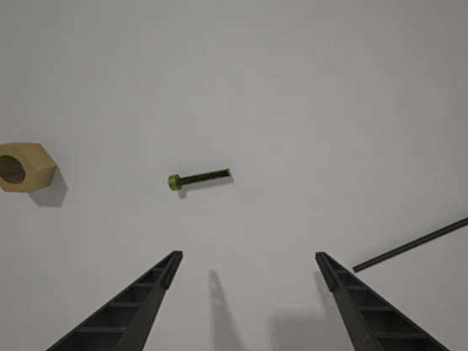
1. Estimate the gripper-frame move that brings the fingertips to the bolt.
Move the gripper 3.3 centimeters left, 3.8 centimeters up and 3.5 centimeters forward.
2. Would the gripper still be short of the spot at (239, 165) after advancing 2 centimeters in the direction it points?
Yes
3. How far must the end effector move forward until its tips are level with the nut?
3.9 centimeters from the fingertips.
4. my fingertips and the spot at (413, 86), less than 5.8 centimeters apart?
No
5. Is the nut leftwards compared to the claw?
Yes
